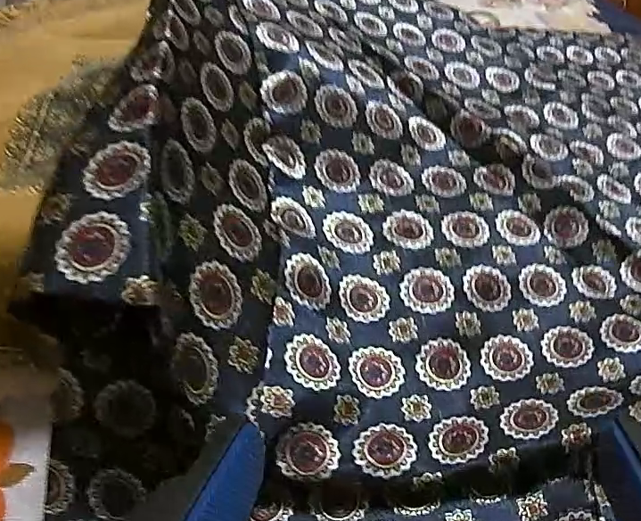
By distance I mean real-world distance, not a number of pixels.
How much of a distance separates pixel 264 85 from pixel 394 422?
0.117 metres

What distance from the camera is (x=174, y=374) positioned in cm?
11.2

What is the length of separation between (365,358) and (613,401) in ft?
0.232

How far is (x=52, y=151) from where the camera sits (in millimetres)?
152

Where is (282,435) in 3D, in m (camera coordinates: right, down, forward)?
(-0.010, 0.041, 0.126)

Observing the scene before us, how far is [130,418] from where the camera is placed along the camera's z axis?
119 mm

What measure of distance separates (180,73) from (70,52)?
9.6 cm

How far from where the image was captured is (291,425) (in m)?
0.128

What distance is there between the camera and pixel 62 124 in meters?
0.163

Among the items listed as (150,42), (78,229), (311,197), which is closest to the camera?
(78,229)

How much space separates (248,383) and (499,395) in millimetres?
67

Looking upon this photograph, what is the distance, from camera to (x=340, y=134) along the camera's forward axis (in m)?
0.187

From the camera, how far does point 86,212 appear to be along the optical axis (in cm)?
10.9

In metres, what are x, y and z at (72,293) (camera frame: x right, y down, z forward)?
(-0.048, 0.006, 0.099)

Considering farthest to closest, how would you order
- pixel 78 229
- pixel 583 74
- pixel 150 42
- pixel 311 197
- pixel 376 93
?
1. pixel 583 74
2. pixel 376 93
3. pixel 311 197
4. pixel 150 42
5. pixel 78 229

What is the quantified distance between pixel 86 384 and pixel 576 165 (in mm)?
187

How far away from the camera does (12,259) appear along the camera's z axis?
124 mm

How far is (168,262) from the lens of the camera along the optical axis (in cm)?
11.3

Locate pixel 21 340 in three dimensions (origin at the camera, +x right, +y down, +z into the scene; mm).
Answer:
(-88, 21, 142)

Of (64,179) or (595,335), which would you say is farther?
(595,335)

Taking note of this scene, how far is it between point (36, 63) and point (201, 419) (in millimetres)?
166

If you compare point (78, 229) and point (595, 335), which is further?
point (595, 335)
